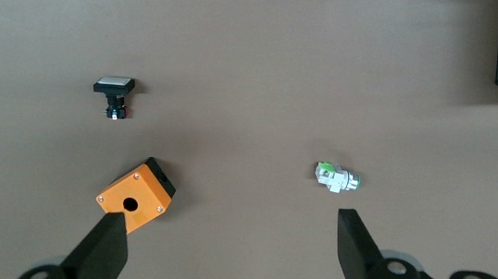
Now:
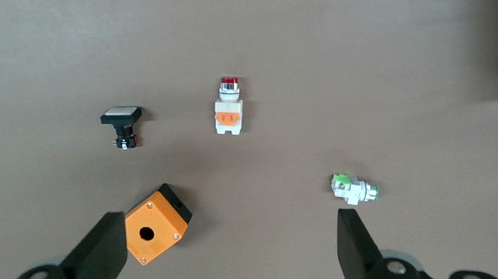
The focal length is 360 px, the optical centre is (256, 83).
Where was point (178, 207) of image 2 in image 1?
[163, 181]
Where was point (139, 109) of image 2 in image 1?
[133, 81]
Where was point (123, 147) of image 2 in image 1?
[113, 117]
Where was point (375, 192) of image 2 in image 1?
[356, 182]
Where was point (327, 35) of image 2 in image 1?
[326, 26]
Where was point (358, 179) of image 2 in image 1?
[342, 169]
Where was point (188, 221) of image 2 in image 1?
[172, 195]
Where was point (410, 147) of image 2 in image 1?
[394, 142]
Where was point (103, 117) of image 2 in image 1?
[96, 85]
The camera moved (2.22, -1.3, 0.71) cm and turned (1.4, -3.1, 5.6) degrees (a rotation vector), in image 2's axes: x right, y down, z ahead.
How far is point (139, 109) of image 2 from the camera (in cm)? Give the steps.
Match in image 1: (133, 81)
Lens distortion: small
With the camera's turn undone = (133, 81) rotated by (-1.4, 3.1, -5.6) degrees = (155, 101)
Disparity in x = 155 - 139 = 16 px
Pixels from centre = 155 - 256 = -101 px
Depth = (focal length * move right - pixels from centre * move ahead) / disparity = (360 * 2.22 - (-101) * 0.71) / 16 = (799.2 - (-71.71)) / 16 = 870.91 / 16 = 54.4 cm
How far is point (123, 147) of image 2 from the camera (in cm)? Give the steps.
Match in image 1: (113, 117)
Lens distortion: small
With the camera's turn undone = (113, 117) rotated by (-1.4, 3.1, -5.6) degrees = (139, 138)
Disparity in x = 139 - 123 = 16 px
Pixels from centre = 139 - 256 = -117 px
Depth = (focal length * move right - pixels from centre * move ahead) / disparity = (360 * 2.22 - (-117) * 0.71) / 16 = (799.2 - (-83.07)) / 16 = 882.27 / 16 = 55.1 cm
